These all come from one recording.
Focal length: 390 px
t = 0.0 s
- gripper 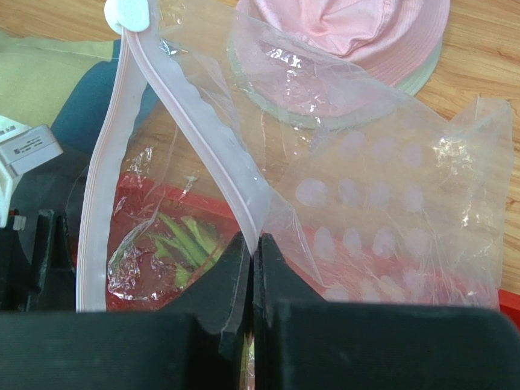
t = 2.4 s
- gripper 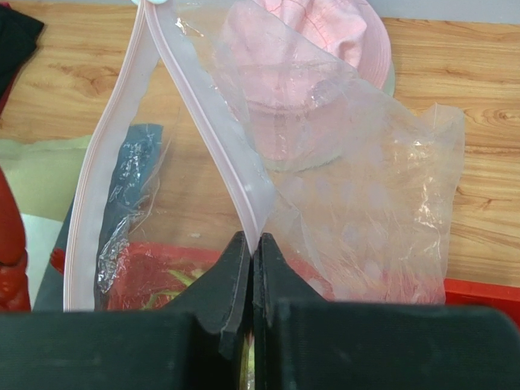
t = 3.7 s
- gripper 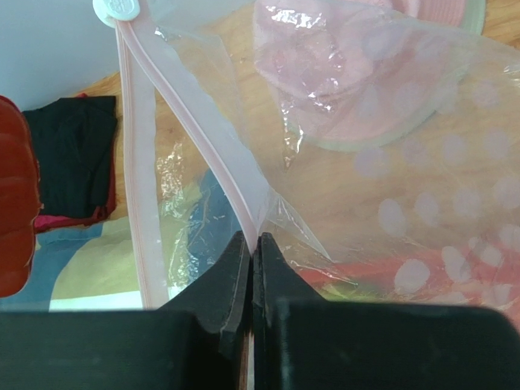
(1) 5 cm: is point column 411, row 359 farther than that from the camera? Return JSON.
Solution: {"estimate": false}
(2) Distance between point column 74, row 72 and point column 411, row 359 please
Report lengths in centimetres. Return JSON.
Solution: {"estimate_cm": 79.0}
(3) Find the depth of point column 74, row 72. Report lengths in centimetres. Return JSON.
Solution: {"estimate_cm": 69.8}
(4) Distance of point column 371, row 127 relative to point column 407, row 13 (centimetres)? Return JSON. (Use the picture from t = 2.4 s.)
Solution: {"estimate_cm": 40.7}
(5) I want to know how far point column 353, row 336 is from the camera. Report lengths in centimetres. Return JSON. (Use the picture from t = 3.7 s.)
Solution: {"estimate_cm": 3.3}
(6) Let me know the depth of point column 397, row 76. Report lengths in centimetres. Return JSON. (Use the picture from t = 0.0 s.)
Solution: {"estimate_cm": 44.0}
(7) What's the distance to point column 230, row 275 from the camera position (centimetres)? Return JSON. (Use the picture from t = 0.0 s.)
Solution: {"estimate_cm": 10.0}
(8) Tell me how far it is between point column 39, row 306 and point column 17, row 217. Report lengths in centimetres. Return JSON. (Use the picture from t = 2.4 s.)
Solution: {"estimate_cm": 19.2}
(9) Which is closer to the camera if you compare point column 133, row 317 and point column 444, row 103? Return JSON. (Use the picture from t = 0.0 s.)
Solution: {"estimate": "point column 133, row 317"}
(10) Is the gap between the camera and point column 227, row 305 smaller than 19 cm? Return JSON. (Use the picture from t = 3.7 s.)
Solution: {"estimate": true}
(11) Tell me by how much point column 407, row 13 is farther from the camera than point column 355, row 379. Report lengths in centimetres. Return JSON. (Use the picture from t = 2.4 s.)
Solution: {"estimate_cm": 54.3}
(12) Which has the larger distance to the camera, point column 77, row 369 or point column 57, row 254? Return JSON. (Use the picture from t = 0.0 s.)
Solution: {"estimate": "point column 57, row 254"}
